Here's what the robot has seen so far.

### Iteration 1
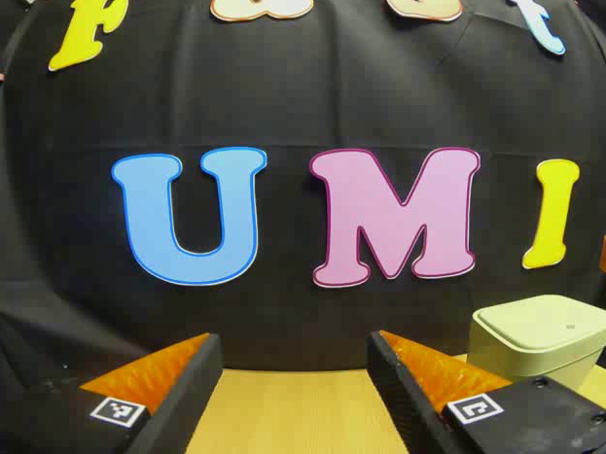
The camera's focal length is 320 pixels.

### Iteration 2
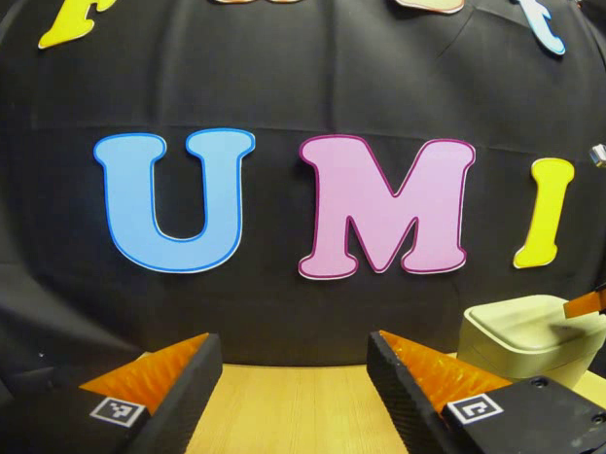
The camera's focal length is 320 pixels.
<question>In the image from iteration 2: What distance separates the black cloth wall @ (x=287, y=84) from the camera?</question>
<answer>0.528 m</answer>

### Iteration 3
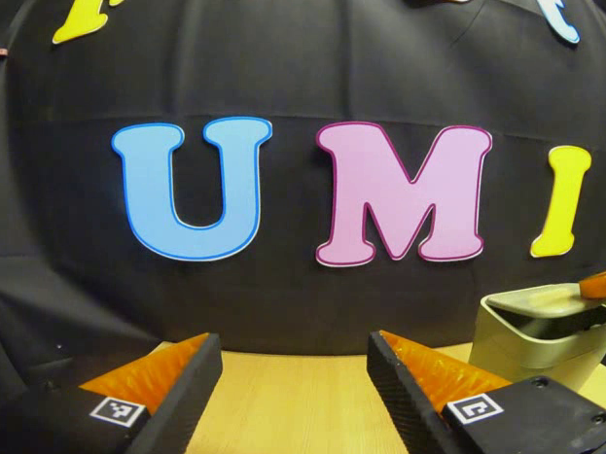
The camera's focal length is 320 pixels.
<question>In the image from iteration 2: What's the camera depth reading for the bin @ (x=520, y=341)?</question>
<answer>0.307 m</answer>
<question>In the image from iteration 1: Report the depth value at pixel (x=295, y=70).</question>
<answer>0.555 m</answer>
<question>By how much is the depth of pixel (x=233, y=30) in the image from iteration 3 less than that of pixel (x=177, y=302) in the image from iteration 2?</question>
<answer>0.121 m</answer>
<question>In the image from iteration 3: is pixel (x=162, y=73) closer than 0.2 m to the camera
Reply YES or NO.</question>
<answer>NO</answer>
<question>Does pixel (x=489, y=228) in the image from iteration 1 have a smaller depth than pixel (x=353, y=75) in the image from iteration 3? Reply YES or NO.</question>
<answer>NO</answer>
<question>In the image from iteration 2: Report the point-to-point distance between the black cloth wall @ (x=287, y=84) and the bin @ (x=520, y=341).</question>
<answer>0.613 m</answer>
